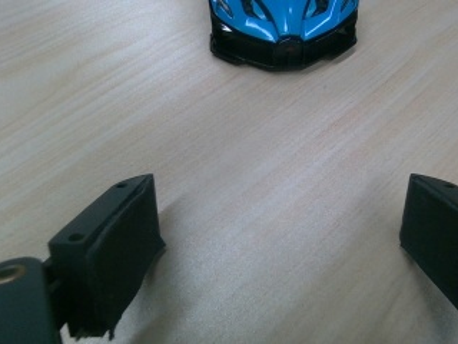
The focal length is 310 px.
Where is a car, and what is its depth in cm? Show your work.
Position in the image: (271, 33)
Endpoints: (211, 35), (355, 35)
Size in the image = 355 − 211 = 144 px
Actual size ≈ 6.5 cm
Distance from the camera = focal length × actual size / size in the image = 310 × 6.5 / 144 = 14.0 cm
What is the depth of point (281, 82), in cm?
13.6
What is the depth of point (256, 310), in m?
0.091
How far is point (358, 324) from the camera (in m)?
0.089
